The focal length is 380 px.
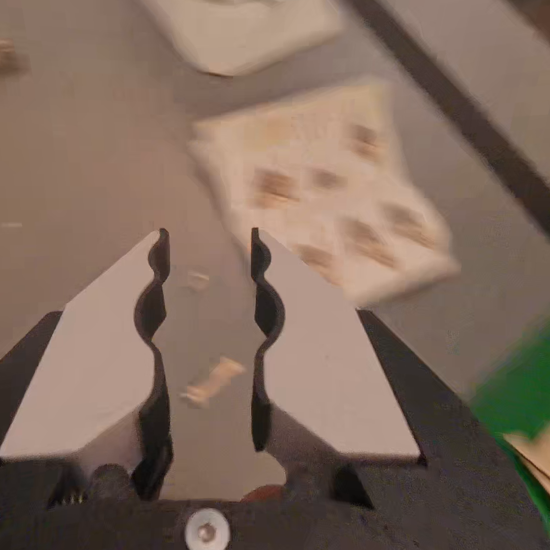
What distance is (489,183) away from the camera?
396mm

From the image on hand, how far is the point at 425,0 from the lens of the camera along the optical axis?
17.76 inches

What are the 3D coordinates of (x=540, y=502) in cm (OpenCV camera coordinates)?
(18.2, 16.3, 31.2)

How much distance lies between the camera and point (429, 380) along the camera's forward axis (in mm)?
82

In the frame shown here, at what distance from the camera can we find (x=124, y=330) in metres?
0.082

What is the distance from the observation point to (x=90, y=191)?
11.07 inches

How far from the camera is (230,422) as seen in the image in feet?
0.871

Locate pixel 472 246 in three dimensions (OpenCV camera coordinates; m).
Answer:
(0.165, -0.025, 0.369)

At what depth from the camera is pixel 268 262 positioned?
0.378 feet

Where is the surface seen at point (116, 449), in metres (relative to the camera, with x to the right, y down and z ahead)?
(-0.028, 0.030, 0.063)

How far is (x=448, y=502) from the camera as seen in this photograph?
62 millimetres

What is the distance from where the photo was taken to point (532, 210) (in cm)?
40.0
